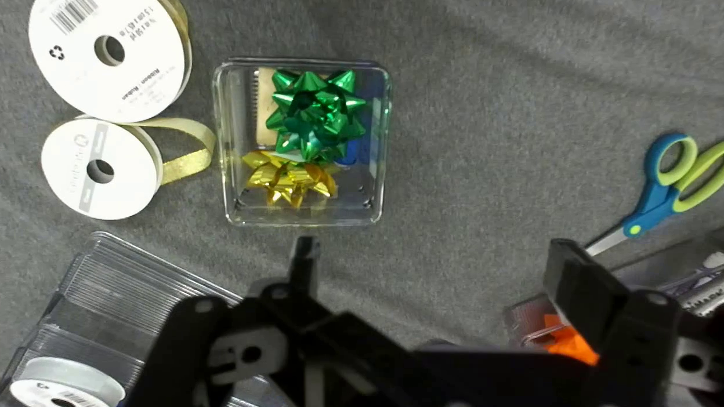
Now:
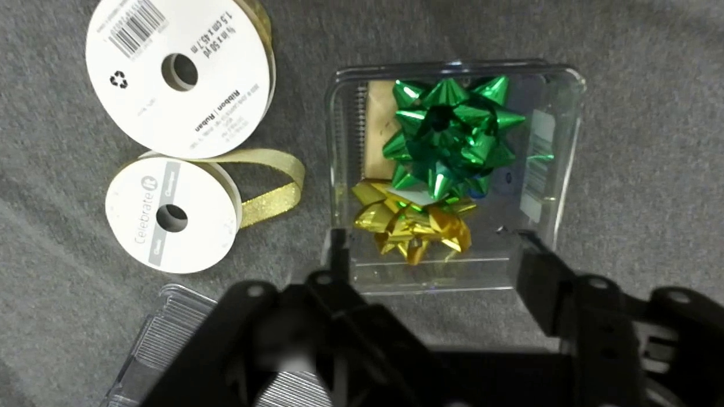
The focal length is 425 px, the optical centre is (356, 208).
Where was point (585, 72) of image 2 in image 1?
[434, 75]
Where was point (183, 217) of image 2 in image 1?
[110, 172]
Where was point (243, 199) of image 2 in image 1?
[164, 160]
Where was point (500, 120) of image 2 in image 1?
[348, 103]
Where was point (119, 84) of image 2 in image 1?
[57, 56]
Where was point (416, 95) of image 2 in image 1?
[289, 82]
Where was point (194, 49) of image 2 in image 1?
[121, 33]
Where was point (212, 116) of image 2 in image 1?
[136, 88]
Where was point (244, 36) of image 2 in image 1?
[163, 26]
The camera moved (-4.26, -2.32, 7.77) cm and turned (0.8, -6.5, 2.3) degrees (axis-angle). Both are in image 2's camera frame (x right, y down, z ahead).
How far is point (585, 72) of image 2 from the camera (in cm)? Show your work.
In image 1: (434, 75)
Lens distortion: small
Without the rotation = (434, 75) rotated by (-0.8, 6.5, -2.3) degrees = (479, 74)
Disparity in x = 479 - 585 = -106 px
Pixels from centre = 479 - 356 = 123 px
Depth = (focal length * move right - pixels from centre * move ahead) / disparity = (425 * (-4.26) - 123 * 7.77) / (-106) = (-1810.5 - 955.71) / (-106) = -2766.21 / (-106) = 26.1 cm
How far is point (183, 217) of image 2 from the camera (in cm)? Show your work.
In image 1: (110, 172)
Lens distortion: small
Without the rotation = (110, 172) rotated by (-0.8, 6.5, -2.3) degrees = (170, 188)
Disparity in y = 188 - 217 = -29 px
Pixels from centre = 188 - 208 = -20 px
Depth = (focal length * move down - pixels from centre * move ahead) / disparity = (425 * (-2.32) - (-20) * 7.77) / (-29) = (-986 - (-155.4)) / (-29) = -830.6 / (-29) = 28.6 cm
